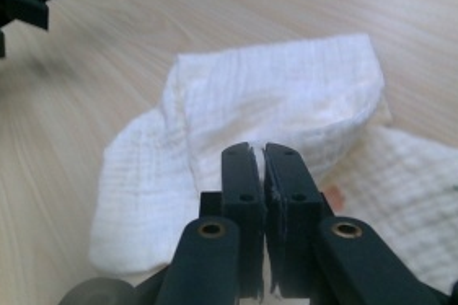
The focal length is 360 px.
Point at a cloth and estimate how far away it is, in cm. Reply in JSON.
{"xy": [290, 93], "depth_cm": 21.0}
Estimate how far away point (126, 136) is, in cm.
26.0
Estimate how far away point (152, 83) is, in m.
0.301
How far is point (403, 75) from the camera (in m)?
0.231
